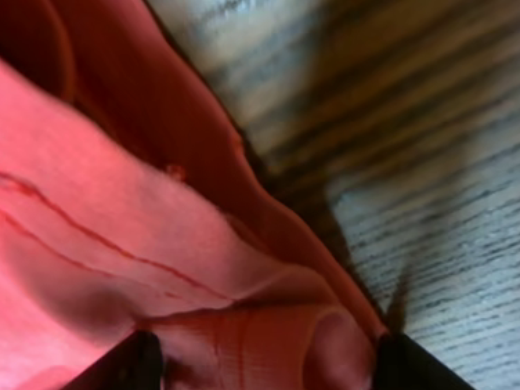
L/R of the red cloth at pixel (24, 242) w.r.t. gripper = left
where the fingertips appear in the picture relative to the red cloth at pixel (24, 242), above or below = below
